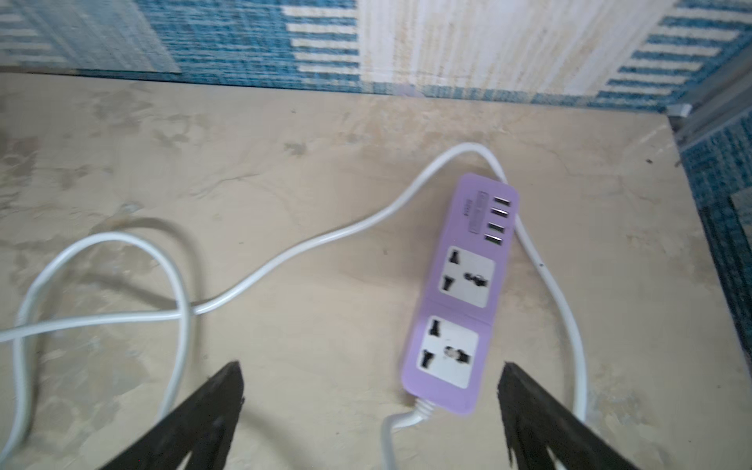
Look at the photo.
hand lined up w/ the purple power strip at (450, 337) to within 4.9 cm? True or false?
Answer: false
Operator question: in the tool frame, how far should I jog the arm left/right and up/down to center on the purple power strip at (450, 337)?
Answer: 0.052 m right and 0.051 m down
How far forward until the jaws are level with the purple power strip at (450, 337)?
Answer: 0.069 m
